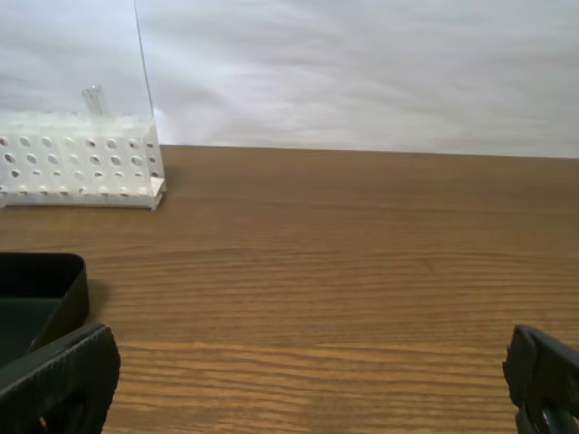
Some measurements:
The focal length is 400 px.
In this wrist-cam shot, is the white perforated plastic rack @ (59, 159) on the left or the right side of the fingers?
Left.
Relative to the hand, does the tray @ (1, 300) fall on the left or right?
Left.
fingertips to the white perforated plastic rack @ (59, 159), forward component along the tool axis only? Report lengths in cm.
Approximately 33.4 cm.
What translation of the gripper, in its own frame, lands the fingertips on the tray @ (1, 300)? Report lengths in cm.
Left by 26.0 cm, down by 13.9 cm, forward by 18.5 cm.
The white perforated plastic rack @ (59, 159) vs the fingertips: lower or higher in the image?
Higher.
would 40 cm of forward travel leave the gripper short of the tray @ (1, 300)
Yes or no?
No.
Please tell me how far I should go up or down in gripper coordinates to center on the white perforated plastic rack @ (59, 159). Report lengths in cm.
Down by 6.7 cm.
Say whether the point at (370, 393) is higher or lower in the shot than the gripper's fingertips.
Lower.
